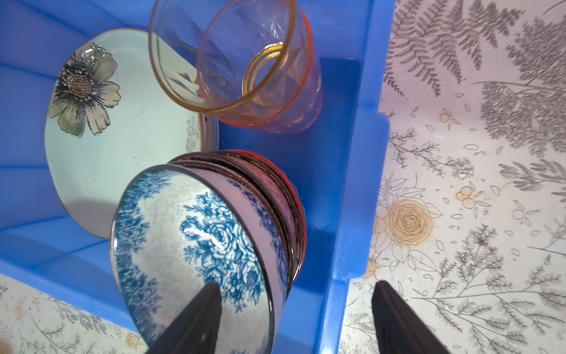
Operator: What depth would a depth sensor at the camera report for the blue-white bowl at 195,247 (mm)? Digits only.
Robot: 180
Operator: Give me the direct distance from the blue-white bowl at 195,247 to the point at 418,237. Give it in mm. Digits only.
Robot: 188
Operator: Guess how far the point at 442,93 is from the lens. Give it in mm. Digits only.
Robot: 204
Operator: Judging from the image, how far is the point at 30,68 from the point at 235,252 (mm)? Digits only.
Robot: 294
